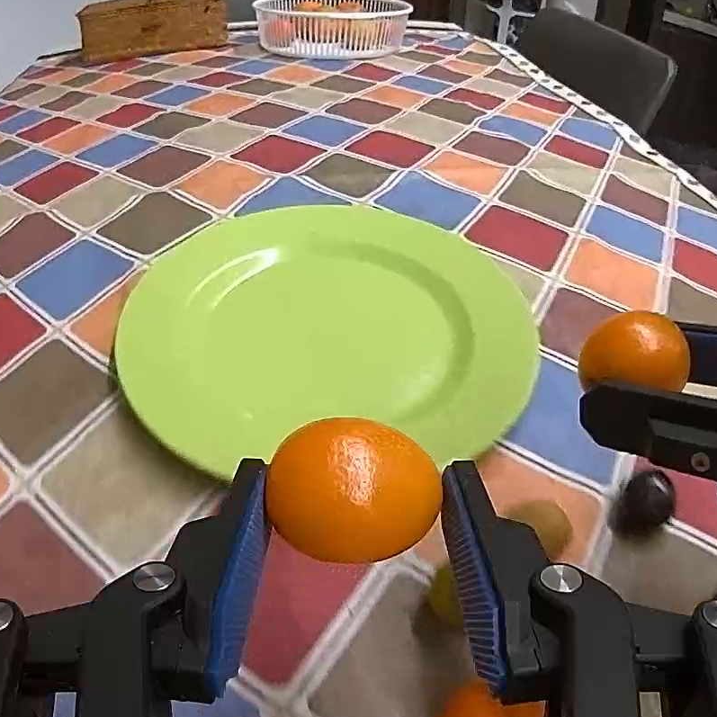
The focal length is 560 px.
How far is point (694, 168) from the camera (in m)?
1.878
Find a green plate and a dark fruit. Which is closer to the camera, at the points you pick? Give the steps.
Green plate: at (326, 262), depth ≈ 34.1 cm
Dark fruit: at (647, 501), depth ≈ 20.6 cm
Depths: 20.6 < 34.1
Answer: dark fruit
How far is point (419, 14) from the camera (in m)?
2.181
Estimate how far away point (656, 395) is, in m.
0.116
